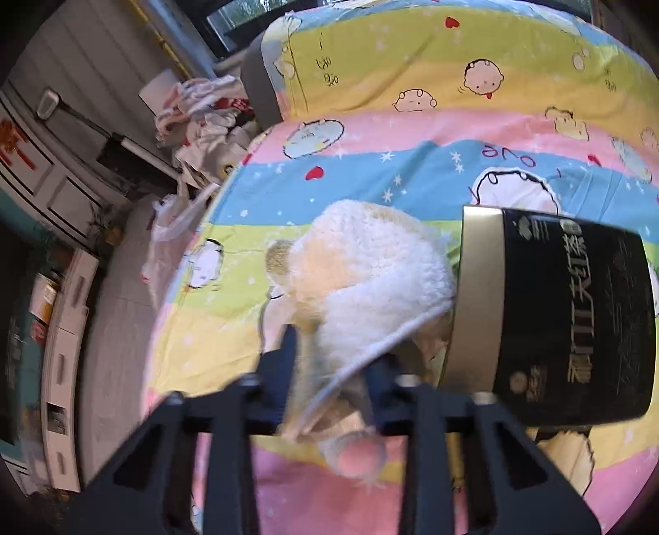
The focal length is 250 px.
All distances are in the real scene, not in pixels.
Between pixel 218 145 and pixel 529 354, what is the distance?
0.592 m

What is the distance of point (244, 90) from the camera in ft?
1.432

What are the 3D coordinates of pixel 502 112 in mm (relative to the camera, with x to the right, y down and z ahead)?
(257, -236, 260)

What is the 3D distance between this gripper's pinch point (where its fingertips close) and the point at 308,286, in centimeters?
3.1

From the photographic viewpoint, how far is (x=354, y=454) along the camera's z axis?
0.113m

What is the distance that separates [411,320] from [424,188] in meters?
0.193

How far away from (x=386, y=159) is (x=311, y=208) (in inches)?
4.29

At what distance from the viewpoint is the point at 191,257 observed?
31.5 cm

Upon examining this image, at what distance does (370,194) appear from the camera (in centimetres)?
26.2

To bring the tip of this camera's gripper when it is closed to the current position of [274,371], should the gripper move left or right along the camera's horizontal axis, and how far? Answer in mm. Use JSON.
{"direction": "left", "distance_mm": 22}

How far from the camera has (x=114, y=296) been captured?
122.2cm

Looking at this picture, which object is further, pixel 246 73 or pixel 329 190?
pixel 246 73

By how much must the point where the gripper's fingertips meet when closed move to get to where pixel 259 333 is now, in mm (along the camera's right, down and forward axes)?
(-71, 25, 106)

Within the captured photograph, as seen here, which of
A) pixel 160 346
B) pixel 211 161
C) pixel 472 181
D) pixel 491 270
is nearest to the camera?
pixel 491 270

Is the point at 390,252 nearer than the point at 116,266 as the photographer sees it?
Yes

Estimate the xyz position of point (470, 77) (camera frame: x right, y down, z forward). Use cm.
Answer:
(22.6, -31.3, 27.4)

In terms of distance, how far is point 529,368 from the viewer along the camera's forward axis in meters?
0.081

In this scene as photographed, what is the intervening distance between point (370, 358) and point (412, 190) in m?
0.210

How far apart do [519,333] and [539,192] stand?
204 mm

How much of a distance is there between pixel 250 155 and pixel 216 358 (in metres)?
0.314

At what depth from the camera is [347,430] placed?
0.125m

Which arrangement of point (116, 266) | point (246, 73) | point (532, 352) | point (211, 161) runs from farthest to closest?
point (116, 266) > point (211, 161) > point (246, 73) > point (532, 352)

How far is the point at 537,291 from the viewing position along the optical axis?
93mm

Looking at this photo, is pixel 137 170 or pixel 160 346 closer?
pixel 160 346

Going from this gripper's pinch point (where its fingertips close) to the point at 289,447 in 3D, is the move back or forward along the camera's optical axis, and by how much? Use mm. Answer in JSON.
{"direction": "forward", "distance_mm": 47}

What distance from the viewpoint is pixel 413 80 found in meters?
0.317

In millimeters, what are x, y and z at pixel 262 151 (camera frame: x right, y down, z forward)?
(-112, -195, 374)
